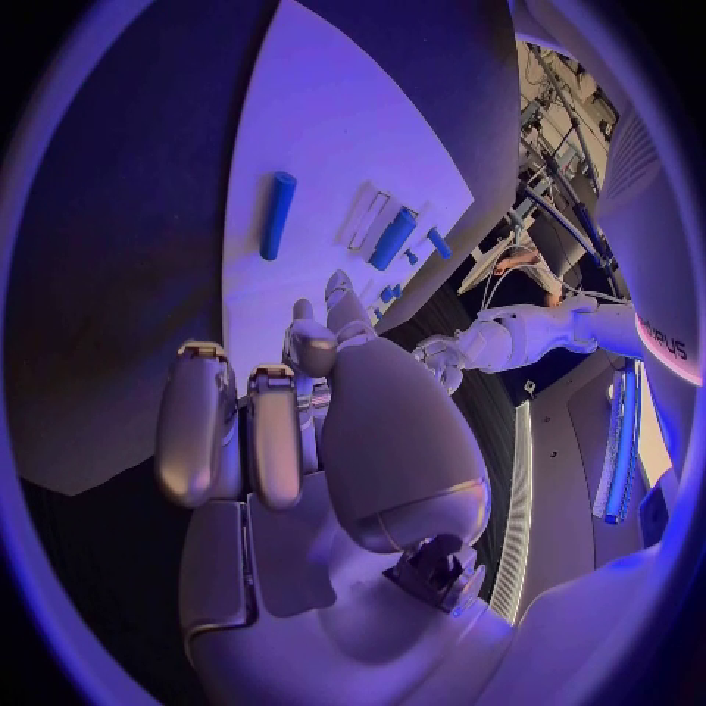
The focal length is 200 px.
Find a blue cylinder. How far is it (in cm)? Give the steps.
Pixel: (277, 214)
Edges: (265, 260), (286, 174)
Size in the image = √((286 - 265)² + (260 - 174)²) = 89 px
Physical size ≈ 4.9 cm
Distance = focal length × physical size / size in the image = 200 × 4.9 / 89 = 11.0 cm
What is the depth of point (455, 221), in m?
0.31
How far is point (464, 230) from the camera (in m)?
0.38
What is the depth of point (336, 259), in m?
0.20
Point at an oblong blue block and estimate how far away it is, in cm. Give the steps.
Pixel: (393, 236)
Edges: (374, 267), (411, 211)
Size in the image = √((411 - 374)² + (267 - 211)²) = 67 px
Physical size ≈ 6.4 cm
Distance = focal length × physical size / size in the image = 200 × 6.4 / 67 = 19.1 cm
